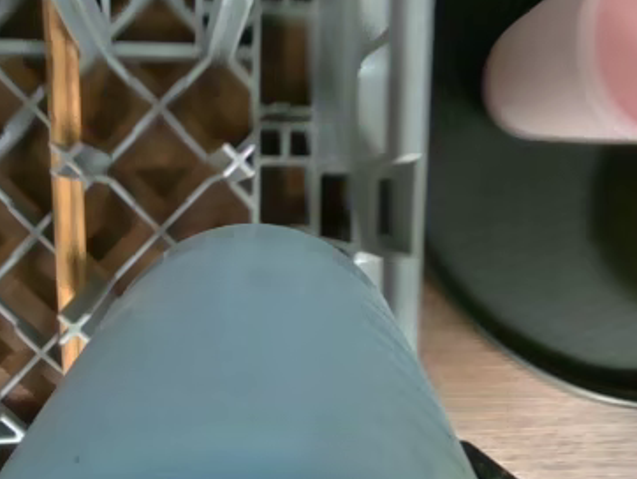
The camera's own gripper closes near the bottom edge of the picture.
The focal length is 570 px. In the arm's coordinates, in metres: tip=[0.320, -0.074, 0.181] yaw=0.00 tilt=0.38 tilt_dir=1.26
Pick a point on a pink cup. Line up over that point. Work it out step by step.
Pink cup: at (629, 64)
Where the gripper would land: (202, 307)
Offset right in the picture ≈ 0.145 m
Offset up in the picture ≈ 0.098 m
Picture right, in the arm's axes = (cos(yaw), sin(yaw)) = (cos(0.00), sin(0.00)) = (1.000, 0.000)
Picture up, in the arm's axes = (-sin(yaw), cos(yaw)) = (0.000, 1.000)
Move = offset right * picture right + offset up * picture up = 0.145 * (1.000, 0.000) + 0.098 * (0.000, 1.000) = (0.145, 0.098) m
Target = tip + move = (0.320, -0.074) + (0.145, 0.098) = (0.465, 0.024) m
Distance to move = sqrt(0.145^2 + 0.098^2) = 0.175 m
Lined up already (within 0.02 m)? 0.175 >= 0.02, so no
